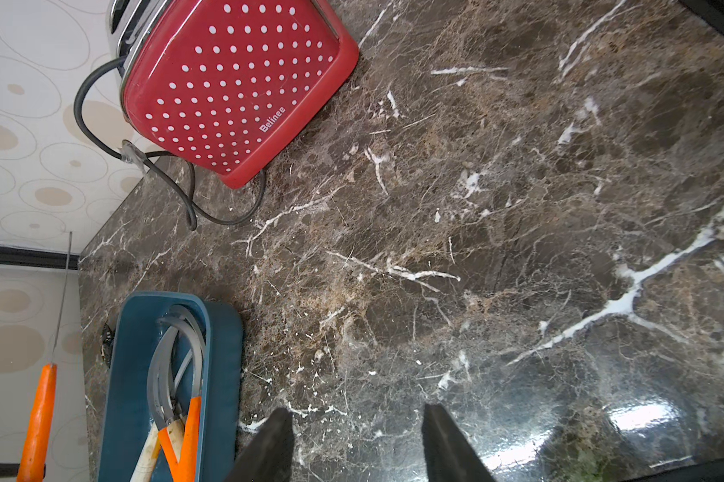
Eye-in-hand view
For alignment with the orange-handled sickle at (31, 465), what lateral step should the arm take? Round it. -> 13 inches left
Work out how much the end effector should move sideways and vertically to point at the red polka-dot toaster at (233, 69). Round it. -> 6 inches left, 5 inches up
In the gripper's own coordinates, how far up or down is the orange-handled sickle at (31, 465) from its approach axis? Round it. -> 8 inches down
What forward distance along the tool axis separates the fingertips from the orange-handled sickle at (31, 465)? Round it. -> 4 inches
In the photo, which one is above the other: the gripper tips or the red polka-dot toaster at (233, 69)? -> the red polka-dot toaster at (233, 69)
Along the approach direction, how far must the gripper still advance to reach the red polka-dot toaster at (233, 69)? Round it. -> 12 inches
